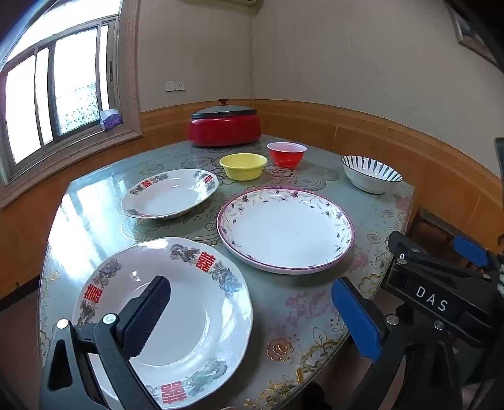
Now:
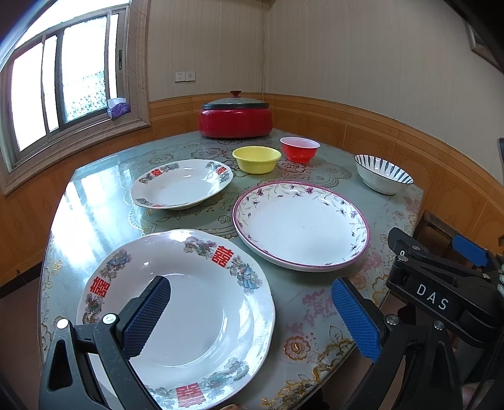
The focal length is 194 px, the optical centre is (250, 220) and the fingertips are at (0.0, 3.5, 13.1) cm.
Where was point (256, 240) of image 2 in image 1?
[240, 245]
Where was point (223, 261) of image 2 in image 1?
[206, 267]
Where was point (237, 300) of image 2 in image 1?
[219, 303]
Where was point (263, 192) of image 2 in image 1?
[248, 198]
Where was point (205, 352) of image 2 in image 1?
[189, 353]
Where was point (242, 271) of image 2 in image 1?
[223, 275]
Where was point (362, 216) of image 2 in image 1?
[347, 217]
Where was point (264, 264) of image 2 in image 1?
[247, 269]
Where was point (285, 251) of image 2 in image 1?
[267, 255]
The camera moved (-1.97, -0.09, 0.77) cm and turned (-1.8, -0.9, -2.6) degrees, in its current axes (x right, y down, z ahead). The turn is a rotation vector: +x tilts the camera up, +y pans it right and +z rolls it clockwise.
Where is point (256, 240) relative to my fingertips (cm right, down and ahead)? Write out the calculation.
Same point in image 1: (240, 245)
Lens distortion: small
Corrected for the turn = (240, 245) rotated by (1.8, 0.9, 2.6) degrees = (242, 238)
Parallax in x = 242 - 256 = -14 px
Pixels from centre = 242 - 250 = -8 px
Depth = (focal length * move right - pixels from centre * move ahead) / parallax = (194 * (-1.97) - (-8) * 0.77) / (-14) = (-382.18 - (-6.16)) / (-14) = -376.02 / (-14) = 26.9 cm
Right of the camera = (x - centre x) * depth / focal length = (256 - 250) * 26.9 / 194 = 0.8 cm
Down from the camera = (y - centre y) * depth / focal length = (240 - 220) * 26.9 / 194 = 2.8 cm
From the fingertips = (right, down, depth) - fingertips = (0.8, 2.8, 26.9) - (0.0, 3.5, 13.1) = (0.8, -0.7, 13.8) cm
Between the fingers? no
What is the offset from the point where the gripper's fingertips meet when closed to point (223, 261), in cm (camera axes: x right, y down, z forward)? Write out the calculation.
Same point in image 1: (206, 267)
Lens distortion: too large to triangulate
Estimated depth: about 20.4 cm
Right of the camera = (x - centre x) * depth / focal length = (223 - 250) * 20.4 / 194 = -2.8 cm
Down from the camera = (y - centre y) * depth / focal length = (261 - 220) * 20.4 / 194 = 4.3 cm
From the fingertips = (right, down, depth) - fingertips = (-2.8, 4.3, 20.4) - (0.0, 3.5, 13.1) = (-2.8, 0.8, 7.3) cm
Between the fingers? no
